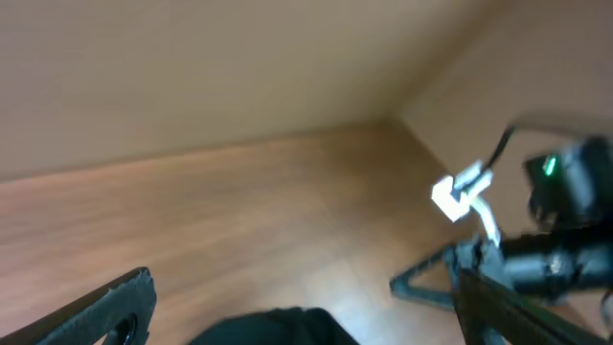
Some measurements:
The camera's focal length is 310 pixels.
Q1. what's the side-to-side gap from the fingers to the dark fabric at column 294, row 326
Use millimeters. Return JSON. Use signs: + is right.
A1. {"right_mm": -16}

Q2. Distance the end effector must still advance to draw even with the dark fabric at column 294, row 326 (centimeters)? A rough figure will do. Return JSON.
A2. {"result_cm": 20}

